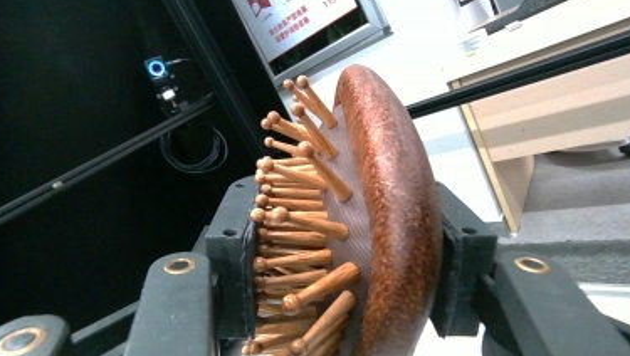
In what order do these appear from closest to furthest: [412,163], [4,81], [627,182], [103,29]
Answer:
[412,163]
[4,81]
[103,29]
[627,182]

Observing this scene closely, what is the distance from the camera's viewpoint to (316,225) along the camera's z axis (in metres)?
0.09

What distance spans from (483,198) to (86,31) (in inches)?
61.45

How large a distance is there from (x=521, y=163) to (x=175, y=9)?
1568 mm

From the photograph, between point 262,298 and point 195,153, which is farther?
point 195,153

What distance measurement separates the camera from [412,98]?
136.8 cm

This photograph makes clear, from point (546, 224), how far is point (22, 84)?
1867 millimetres

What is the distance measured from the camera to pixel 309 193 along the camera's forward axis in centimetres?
9.7

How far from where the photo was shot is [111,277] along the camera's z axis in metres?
1.19

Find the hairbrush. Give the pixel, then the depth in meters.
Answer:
(383, 232), 0.066 meters

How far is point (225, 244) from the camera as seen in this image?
0.247ft

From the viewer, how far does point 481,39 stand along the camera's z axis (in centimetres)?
117.3

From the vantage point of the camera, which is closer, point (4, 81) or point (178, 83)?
point (4, 81)

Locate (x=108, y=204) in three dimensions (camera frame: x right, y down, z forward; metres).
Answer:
(-0.702, 0.088, 1.204)

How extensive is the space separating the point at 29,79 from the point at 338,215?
1.36 meters

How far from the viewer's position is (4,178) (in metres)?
1.00

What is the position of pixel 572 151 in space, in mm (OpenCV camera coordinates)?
(1206, -122, 1751)

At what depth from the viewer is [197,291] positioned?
6.3cm
